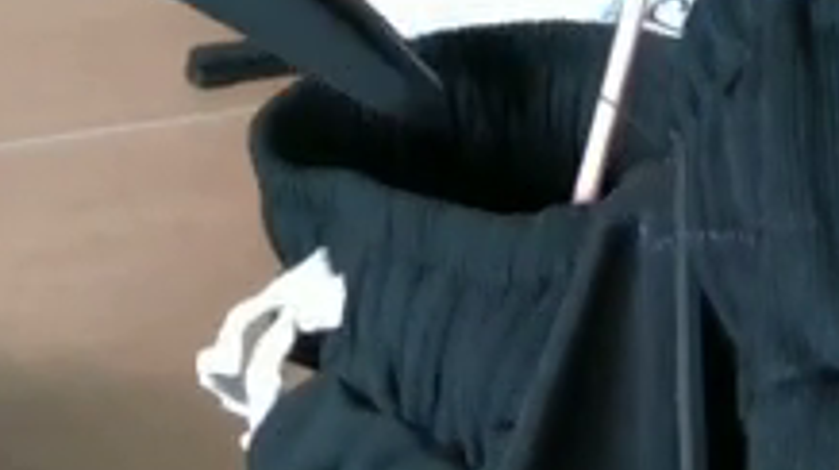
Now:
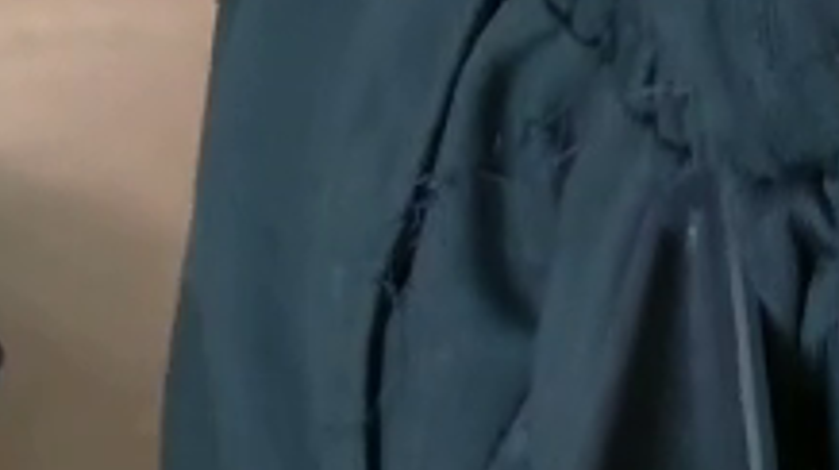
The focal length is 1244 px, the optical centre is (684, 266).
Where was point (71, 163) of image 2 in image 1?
[146, 355]
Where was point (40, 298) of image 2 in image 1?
out of view
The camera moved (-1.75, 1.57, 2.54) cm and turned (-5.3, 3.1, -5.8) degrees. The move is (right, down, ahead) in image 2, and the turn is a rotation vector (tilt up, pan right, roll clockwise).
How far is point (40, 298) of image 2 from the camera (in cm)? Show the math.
In image 1: out of view, so can't triangulate
Estimated depth ≈ 107.9 cm
